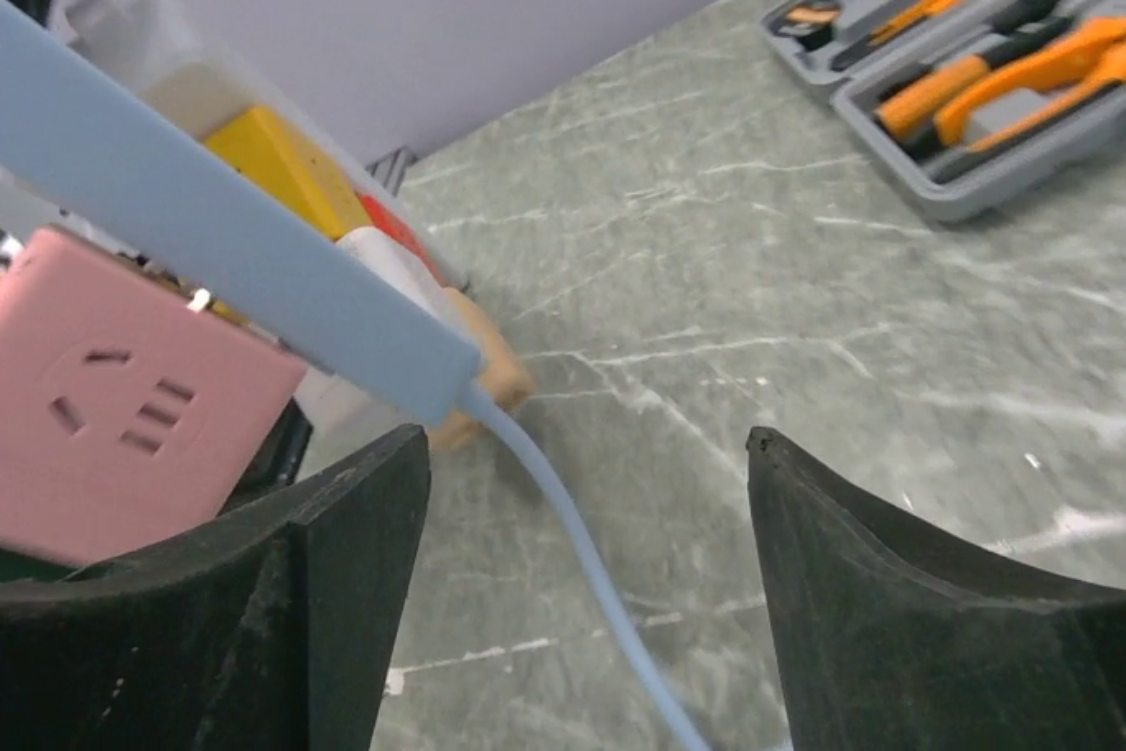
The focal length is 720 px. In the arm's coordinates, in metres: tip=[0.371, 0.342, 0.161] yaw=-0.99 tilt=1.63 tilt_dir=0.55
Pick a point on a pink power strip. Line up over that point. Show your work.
Pink power strip: pixel (93, 409)
Spot straight below the gripper: (801, 673)
Gap right in the picture ≈ -0.084 m
Gap up in the picture ≈ 0.001 m
Picture right, in the arm's axes = (cos(yaw), sin(yaw)) = (cos(-0.99), sin(-0.99)) = (0.549, -0.836)
Picture up, in the arm's axes = (-sin(yaw), cos(yaw)) = (0.836, 0.549)
Move = gap right · picture right + gap up · picture up = -0.084 · (0.549, -0.836) + 0.001 · (0.836, 0.549) = (-0.045, 0.071) m
New position = tip + move = (0.371, 0.342) + (-0.045, 0.071) = (0.326, 0.413) m
Length of the move = √((-0.045)² + 0.071²) = 0.084 m
Lined up already (within 0.02 m)? 0.084 ≥ 0.02, so no
